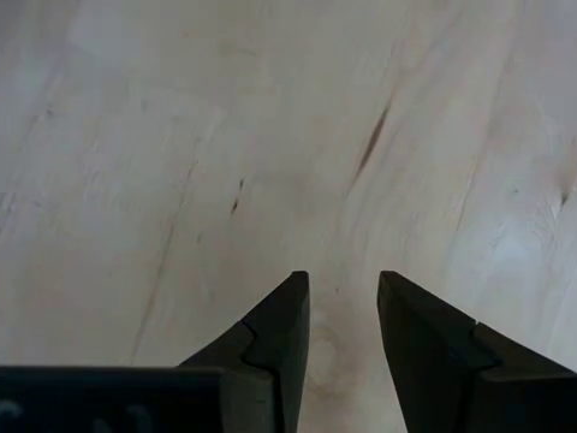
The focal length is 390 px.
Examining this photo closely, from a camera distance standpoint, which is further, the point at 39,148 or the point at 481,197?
the point at 481,197

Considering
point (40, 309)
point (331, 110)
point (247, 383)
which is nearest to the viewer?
point (247, 383)

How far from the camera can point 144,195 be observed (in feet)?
0.378

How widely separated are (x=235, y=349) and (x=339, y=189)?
0.260 feet

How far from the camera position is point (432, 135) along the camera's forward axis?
0.141 metres

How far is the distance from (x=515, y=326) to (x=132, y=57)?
16.6 centimetres

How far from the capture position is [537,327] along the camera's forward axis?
6.02 inches

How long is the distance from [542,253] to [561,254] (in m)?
0.010

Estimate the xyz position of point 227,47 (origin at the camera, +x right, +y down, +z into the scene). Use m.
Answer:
(-0.019, -0.053, 0.122)

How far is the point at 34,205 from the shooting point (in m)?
0.108

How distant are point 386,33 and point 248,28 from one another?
0.049 meters

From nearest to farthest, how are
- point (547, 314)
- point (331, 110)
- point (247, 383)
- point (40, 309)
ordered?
point (247, 383) → point (40, 309) → point (331, 110) → point (547, 314)

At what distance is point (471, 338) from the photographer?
65 mm

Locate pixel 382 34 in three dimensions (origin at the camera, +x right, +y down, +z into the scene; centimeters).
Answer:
(3.3, -6.4, 13.6)

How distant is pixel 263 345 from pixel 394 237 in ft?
0.277

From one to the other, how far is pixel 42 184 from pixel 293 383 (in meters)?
0.087

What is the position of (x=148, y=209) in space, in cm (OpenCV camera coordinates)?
(-4.1, -0.2, 11.6)

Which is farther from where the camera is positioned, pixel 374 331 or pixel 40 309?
pixel 374 331

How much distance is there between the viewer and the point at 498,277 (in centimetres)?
14.8

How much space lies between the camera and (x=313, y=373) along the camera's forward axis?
0.421 ft

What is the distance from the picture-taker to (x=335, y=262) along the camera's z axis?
131mm

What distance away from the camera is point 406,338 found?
8.1 cm

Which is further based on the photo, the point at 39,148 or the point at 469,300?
the point at 469,300
